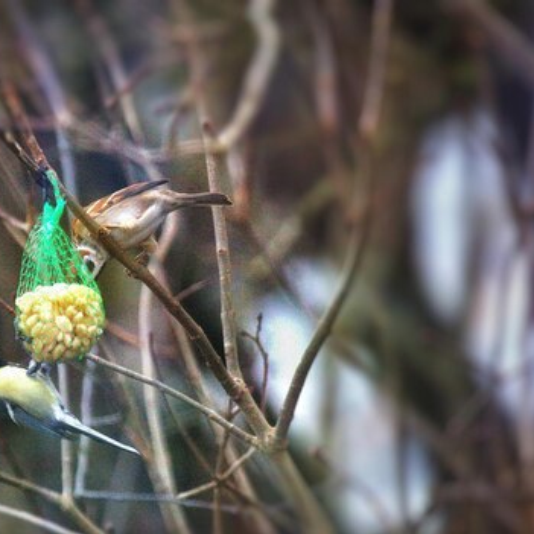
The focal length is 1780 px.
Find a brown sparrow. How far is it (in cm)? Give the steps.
Pixel: (134, 218)
Edges: (76, 244), (222, 193)
Size in pixels = sqrt((222 - 76)^2 + (244 - 193)^2) = 155 px
Actual size ≈ 11.4 cm
Distance = focal length * actual size / size in pixels = 1780 * 11.4 / 155 = 130.9 cm
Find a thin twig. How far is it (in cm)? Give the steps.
Pixel: (221, 262)
Edges: (200, 104), (236, 381)
Size in pixels = sqrt((236 - 200)^2 + (381 - 104)^2) = 279 px
Actual size ≈ 21.3 cm
Distance = focal length * actual size / size in pixels = 1780 * 21.3 / 279 = 135.9 cm
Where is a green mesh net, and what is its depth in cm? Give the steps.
Pixel: (57, 291)
Edges: (46, 172), (63, 359)
Size in pixels = sqrt((63 - 46)^2 + (359 - 172)^2) = 188 px
Actual size ≈ 13.5 cm
Distance = focal length * actual size / size in pixels = 1780 * 13.5 / 188 = 127.8 cm
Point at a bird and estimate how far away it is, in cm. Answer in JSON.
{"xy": [25, 396], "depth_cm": 131.9}
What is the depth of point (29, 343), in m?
1.293
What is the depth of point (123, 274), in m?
1.304
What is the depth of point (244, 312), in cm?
137.6
